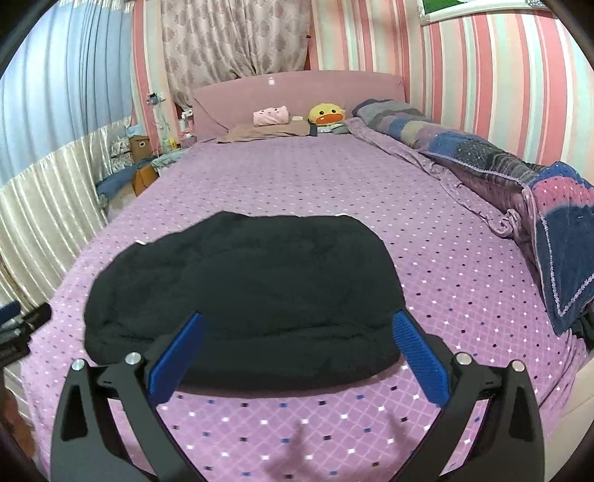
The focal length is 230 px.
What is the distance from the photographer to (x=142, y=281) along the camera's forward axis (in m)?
0.338

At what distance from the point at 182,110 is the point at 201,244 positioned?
7.060 feet

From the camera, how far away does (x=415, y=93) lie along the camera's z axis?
148.7cm

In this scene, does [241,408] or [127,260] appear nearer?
[241,408]

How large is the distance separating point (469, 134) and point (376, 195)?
0.594m

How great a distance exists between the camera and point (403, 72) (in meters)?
1.531

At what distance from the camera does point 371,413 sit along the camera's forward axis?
0.225 metres

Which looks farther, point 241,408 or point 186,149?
point 186,149

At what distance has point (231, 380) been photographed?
0.235 m

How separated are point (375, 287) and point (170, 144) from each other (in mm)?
2433

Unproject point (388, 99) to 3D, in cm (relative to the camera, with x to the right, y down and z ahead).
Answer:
(80.2, -128.1, 163.0)

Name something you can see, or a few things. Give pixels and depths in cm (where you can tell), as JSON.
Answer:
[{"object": "yellow duck plush", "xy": [327, 114], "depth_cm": 162.5}, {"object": "pink headboard", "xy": [297, 93], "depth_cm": 167.2}, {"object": "rolled patchwork quilt", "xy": [520, 174]}]

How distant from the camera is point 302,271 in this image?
360mm

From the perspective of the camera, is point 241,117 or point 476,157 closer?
point 476,157

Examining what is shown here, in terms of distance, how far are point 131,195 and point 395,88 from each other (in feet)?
8.526

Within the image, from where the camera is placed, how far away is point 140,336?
26.2 centimetres

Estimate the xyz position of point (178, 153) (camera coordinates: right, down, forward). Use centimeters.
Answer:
(-109.6, -82.6, 177.5)

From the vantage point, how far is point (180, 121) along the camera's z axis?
185.1cm
